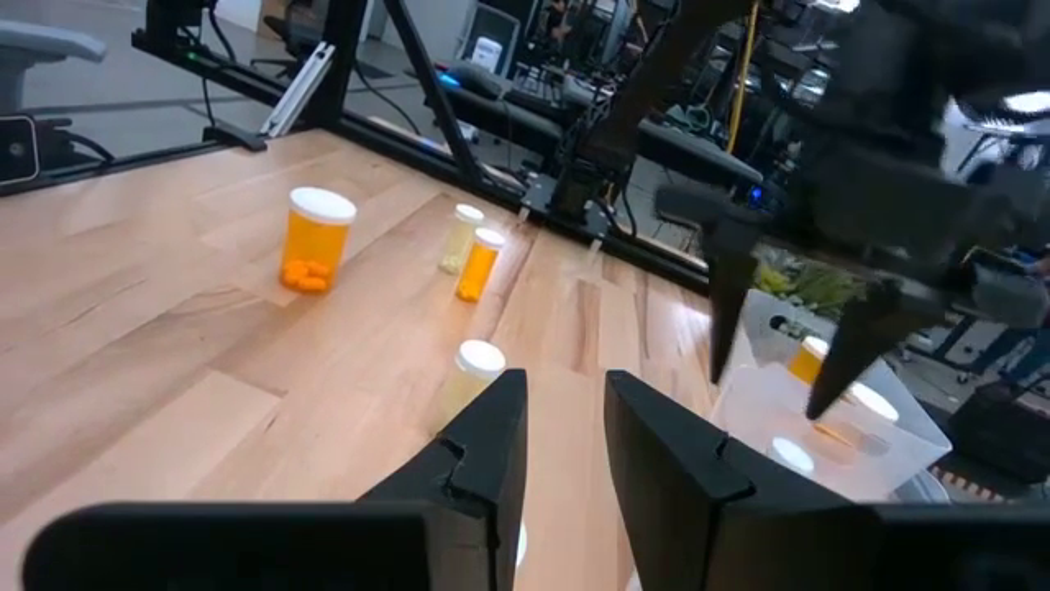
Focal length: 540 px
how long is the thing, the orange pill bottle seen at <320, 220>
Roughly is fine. roughly 3 inches
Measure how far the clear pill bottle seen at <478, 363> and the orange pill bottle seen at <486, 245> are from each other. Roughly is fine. roughly 7 inches
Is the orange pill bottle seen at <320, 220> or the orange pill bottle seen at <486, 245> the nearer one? the orange pill bottle seen at <320, 220>
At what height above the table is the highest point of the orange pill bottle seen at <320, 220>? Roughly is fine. roughly 3 inches
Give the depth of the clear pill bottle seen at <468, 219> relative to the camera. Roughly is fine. roughly 19 inches
